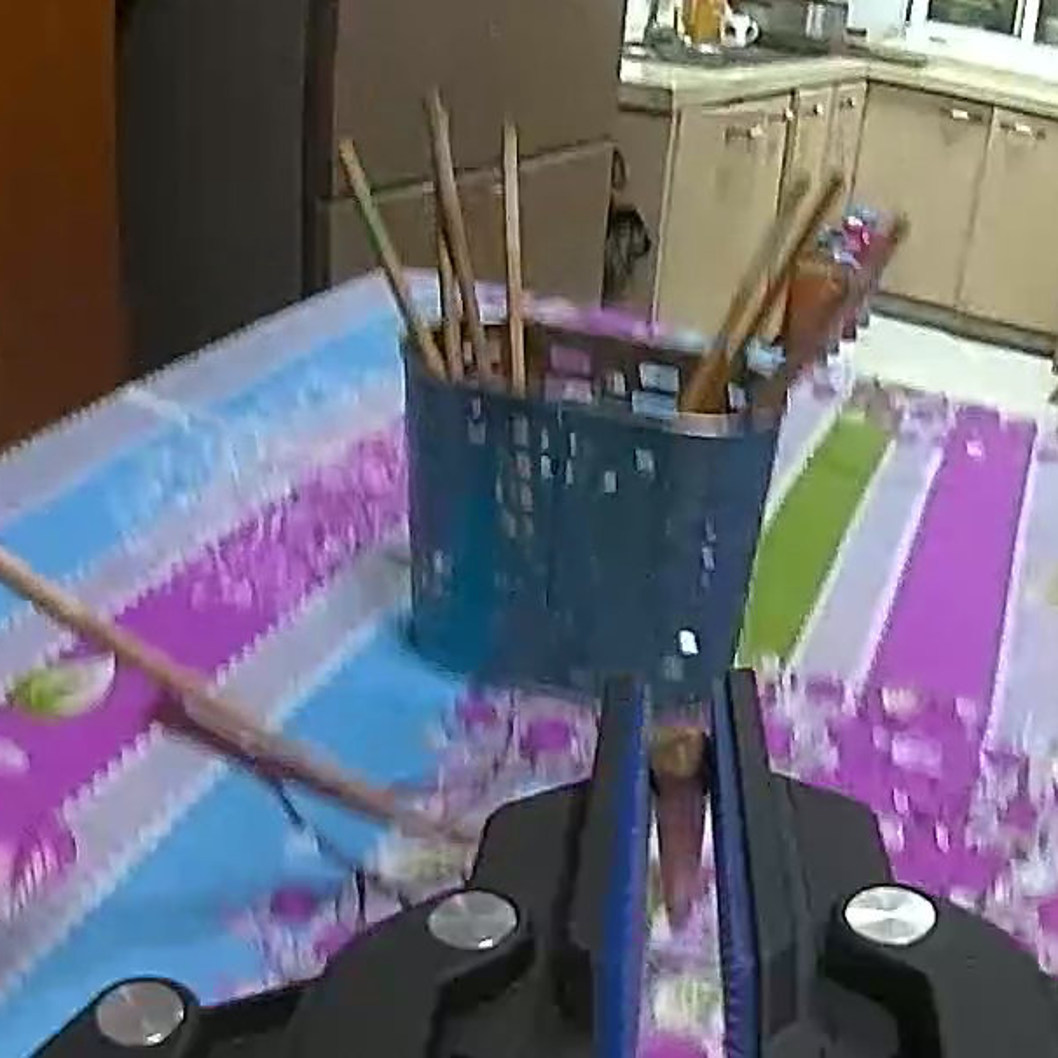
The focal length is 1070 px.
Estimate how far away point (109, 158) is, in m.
1.021
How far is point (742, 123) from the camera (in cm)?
218.0
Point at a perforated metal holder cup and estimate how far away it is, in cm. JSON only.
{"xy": [582, 519], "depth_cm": 40.9}
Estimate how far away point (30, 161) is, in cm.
92.3
